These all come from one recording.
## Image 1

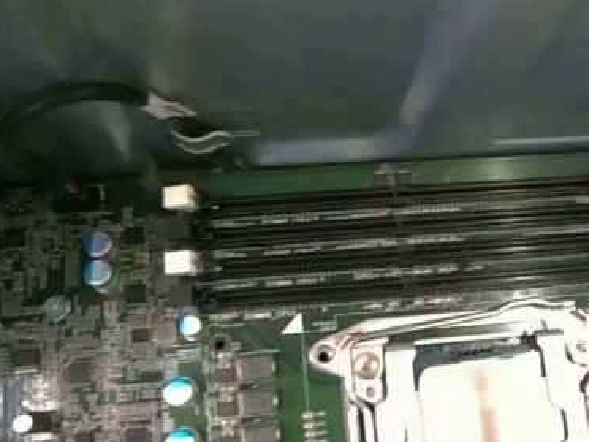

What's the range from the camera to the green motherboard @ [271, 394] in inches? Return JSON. {"value_in": 7.5}
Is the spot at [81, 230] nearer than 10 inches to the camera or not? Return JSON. {"value": true}
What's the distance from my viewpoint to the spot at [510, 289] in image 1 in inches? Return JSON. {"value_in": 7.9}
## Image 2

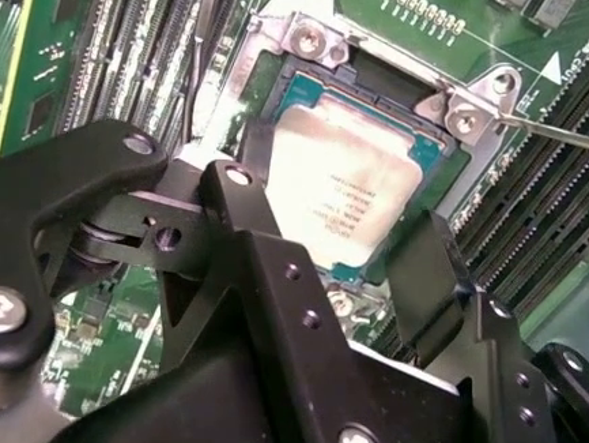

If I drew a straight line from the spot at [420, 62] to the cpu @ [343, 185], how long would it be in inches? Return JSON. {"value_in": 1.5}
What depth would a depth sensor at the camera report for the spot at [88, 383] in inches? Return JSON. {"value_in": 8.3}
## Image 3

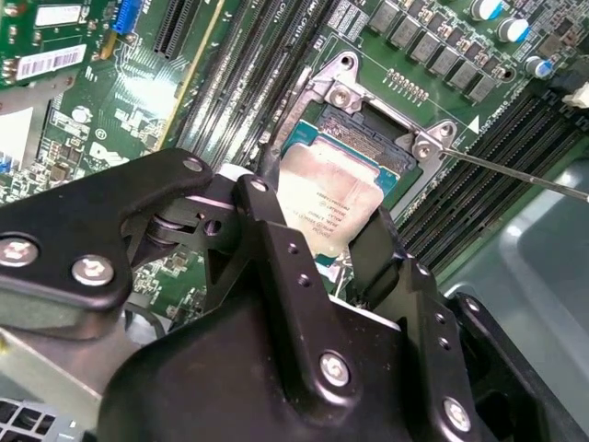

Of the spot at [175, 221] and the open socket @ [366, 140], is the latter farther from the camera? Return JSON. {"value": true}
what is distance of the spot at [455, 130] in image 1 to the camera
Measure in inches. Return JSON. {"value_in": 7.9}
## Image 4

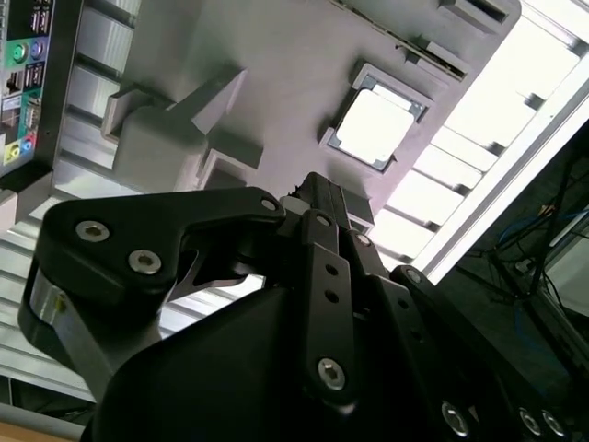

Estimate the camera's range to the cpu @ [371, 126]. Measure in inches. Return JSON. {"value_in": 9.8}
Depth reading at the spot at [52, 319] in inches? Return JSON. {"value_in": 3.1}
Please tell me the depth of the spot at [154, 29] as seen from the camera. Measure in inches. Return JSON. {"value_in": 9.4}
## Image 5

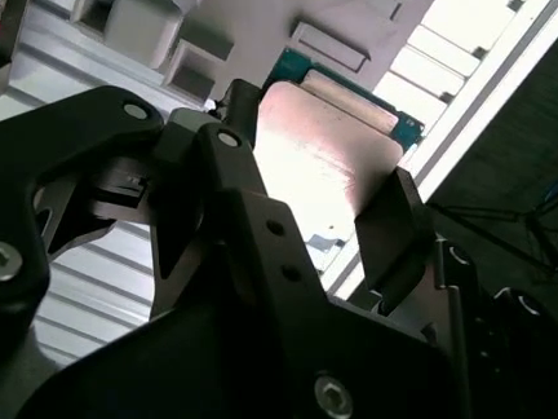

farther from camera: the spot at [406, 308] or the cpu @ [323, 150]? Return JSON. {"value": "cpu @ [323, 150]"}
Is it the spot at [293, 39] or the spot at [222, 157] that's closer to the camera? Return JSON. {"value": "spot at [222, 157]"}
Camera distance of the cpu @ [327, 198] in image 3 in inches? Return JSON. {"value_in": 5.8}
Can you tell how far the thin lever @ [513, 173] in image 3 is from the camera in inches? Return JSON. {"value_in": 5.1}
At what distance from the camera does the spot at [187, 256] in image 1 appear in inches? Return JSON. {"value_in": 7.3}
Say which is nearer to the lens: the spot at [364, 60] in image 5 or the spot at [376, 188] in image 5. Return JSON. {"value": "spot at [376, 188] in image 5"}
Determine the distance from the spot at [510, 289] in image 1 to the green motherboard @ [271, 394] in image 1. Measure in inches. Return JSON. {"value_in": 3.3}
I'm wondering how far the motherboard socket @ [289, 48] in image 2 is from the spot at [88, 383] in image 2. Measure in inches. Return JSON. {"value_in": 6.0}
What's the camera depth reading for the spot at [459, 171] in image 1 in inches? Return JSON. {"value_in": 8.4}
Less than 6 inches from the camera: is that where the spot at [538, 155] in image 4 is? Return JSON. {"value": false}
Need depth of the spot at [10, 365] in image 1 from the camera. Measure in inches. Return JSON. {"value_in": 7.7}
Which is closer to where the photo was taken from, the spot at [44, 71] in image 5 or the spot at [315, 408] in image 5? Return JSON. {"value": "spot at [315, 408] in image 5"}
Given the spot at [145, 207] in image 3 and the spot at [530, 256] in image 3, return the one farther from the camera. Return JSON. {"value": "spot at [530, 256] in image 3"}
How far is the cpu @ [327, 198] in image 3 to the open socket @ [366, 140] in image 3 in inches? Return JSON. {"value_in": 1.6}
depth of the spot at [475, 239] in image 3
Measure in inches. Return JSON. {"value_in": 7.7}
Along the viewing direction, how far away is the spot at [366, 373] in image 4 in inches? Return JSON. {"value_in": 3.1}
